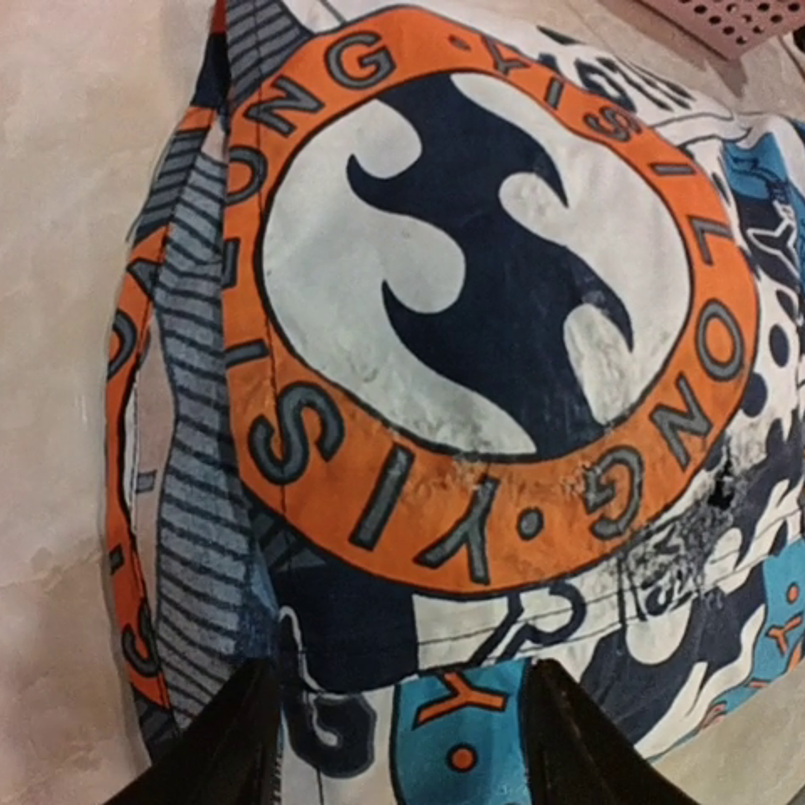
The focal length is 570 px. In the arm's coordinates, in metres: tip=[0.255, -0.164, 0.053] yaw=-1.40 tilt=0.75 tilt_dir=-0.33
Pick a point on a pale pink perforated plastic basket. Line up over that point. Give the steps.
Pale pink perforated plastic basket: at (730, 25)
Going straight down, the gripper lands at: (380, 674)
Error right in the picture ≈ 0.240 m
Error up in the picture ≈ 0.321 m
Picture right, in the arm's axes = (cos(yaw), sin(yaw)) = (cos(-1.40), sin(-1.40)) = (0.170, -0.985)
Picture up, in the arm's axes = (-sin(yaw), cos(yaw)) = (0.985, 0.170)
Move = error right × picture right + error up × picture up = 0.240 × (0.170, -0.985) + 0.321 × (0.985, 0.170) = (0.357, -0.182) m
New position = tip + move = (0.255, -0.164) + (0.357, -0.182) = (0.612, -0.346) m
Length of the move = √(0.357² + (-0.182)²) = 0.401 m
Lined up to begin with (within 0.02 m)? 0.401 ≥ 0.02, so no
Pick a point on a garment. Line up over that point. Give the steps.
Garment: at (510, 368)
Going straight down, the gripper lands at: (380, 674)
Error right in the picture ≈ 0.024 m
Error up in the picture ≈ 0.061 m
Picture right, in the arm's axes = (cos(yaw), sin(yaw)) = (cos(-1.40), sin(-1.40)) = (0.170, -0.985)
Picture up, in the arm's axes = (-sin(yaw), cos(yaw)) = (0.985, 0.170)
Move = error right × picture right + error up × picture up = 0.024 × (0.170, -0.985) + 0.061 × (0.985, 0.170) = (0.064, -0.013) m
New position = tip + move = (0.255, -0.164) + (0.064, -0.013) = (0.319, -0.177) m
Length of the move = √(0.064² + (-0.013)²) = 0.065 m
Lined up to begin with (within 0.02 m)? 0.065 ≥ 0.02, so no
